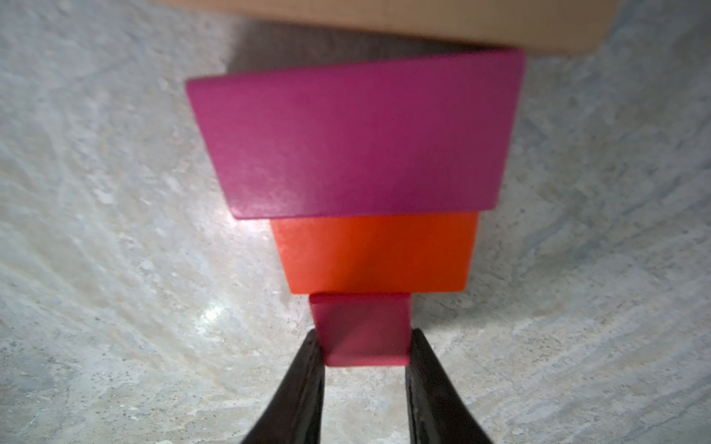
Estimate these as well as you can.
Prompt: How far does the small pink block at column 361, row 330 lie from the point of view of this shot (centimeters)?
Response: ~8.2 centimetres

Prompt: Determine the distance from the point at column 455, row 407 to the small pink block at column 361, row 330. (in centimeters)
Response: ~3.2 centimetres

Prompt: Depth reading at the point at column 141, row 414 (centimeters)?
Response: ~13.2 centimetres

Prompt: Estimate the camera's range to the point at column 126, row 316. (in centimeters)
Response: ~9.8 centimetres

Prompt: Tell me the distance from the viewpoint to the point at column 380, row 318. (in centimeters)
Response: ~8.0 centimetres

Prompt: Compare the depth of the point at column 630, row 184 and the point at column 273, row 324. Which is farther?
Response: The point at column 273, row 324

